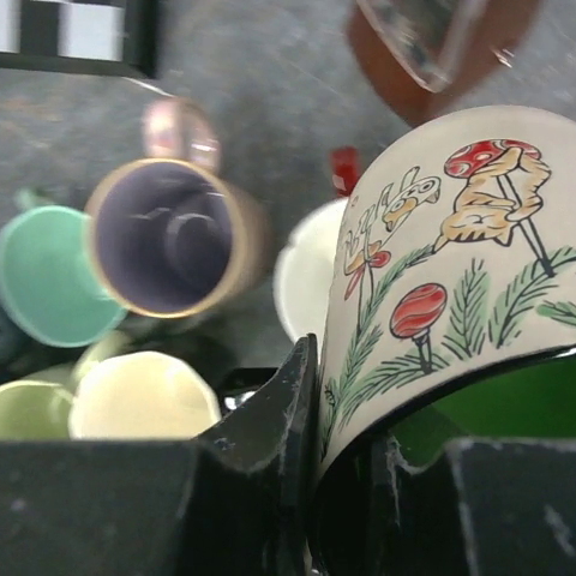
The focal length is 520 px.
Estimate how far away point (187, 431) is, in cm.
29.7
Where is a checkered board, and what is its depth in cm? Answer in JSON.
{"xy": [87, 36], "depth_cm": 34.9}
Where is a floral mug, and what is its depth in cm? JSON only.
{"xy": [546, 315], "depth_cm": 7.8}
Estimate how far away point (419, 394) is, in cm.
7.9
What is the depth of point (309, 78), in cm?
38.3
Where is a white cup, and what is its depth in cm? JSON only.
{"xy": [303, 279], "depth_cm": 31.8}
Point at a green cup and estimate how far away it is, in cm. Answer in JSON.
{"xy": [59, 305], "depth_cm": 36.8}
